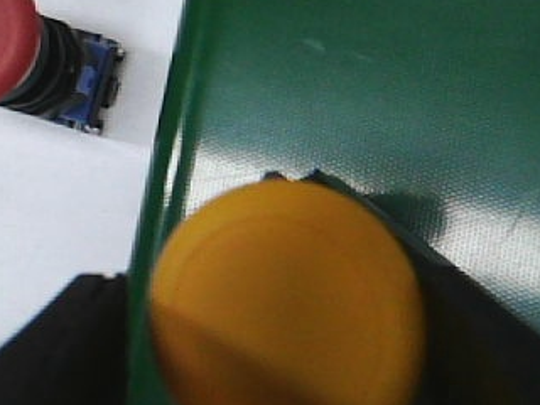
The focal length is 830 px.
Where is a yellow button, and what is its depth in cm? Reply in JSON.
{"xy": [287, 311], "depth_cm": 10.8}
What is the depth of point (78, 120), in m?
0.250
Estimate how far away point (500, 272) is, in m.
0.182
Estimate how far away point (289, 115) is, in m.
0.192
